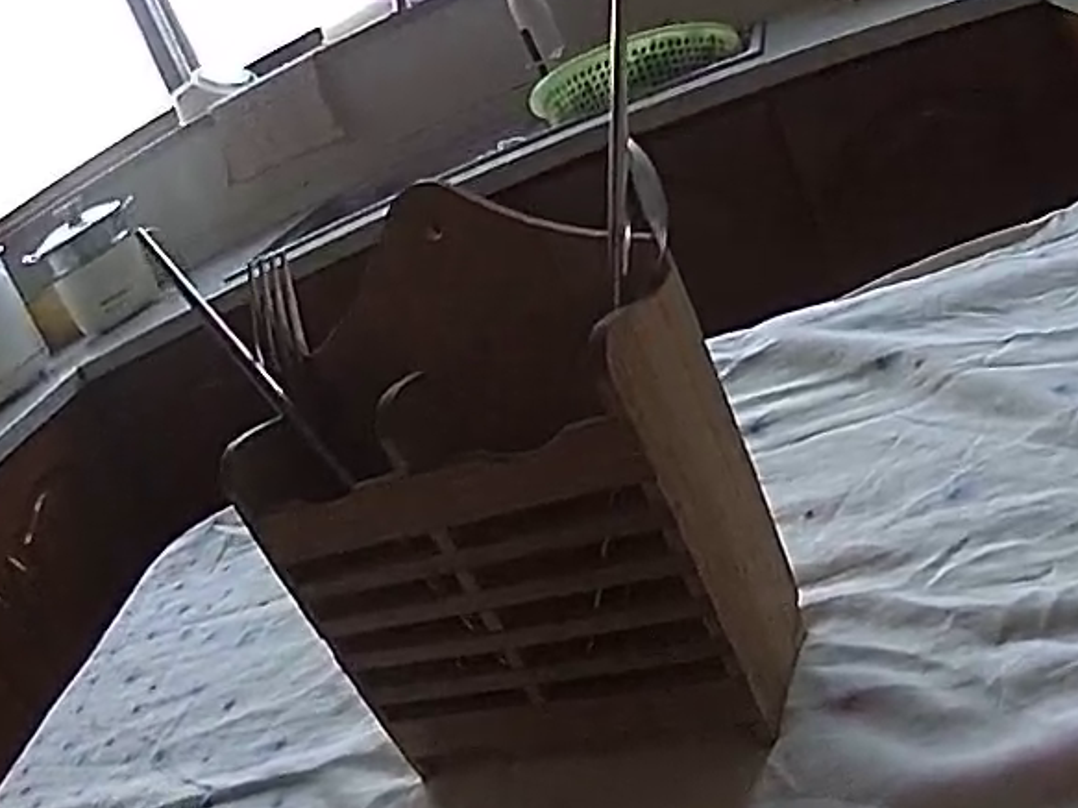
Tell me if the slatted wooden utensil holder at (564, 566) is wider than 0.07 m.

yes

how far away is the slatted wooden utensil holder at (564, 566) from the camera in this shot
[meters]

Maybe 0.332 m.

